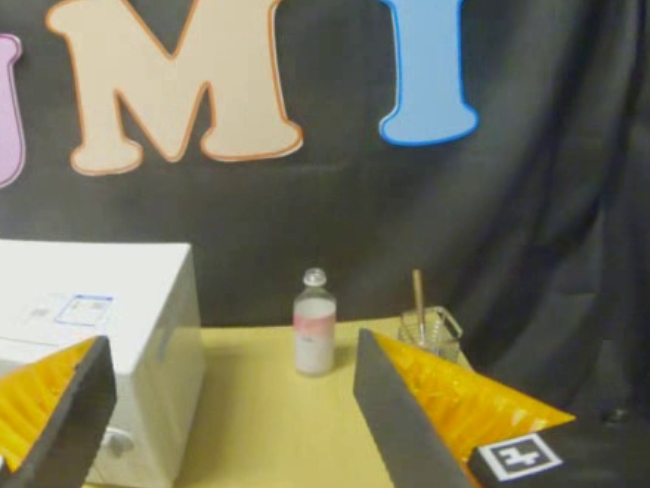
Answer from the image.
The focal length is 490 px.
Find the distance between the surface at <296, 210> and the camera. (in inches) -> Approximately 29.0 inches.
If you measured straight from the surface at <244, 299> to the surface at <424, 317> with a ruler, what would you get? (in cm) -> They're about 30.3 centimetres apart.
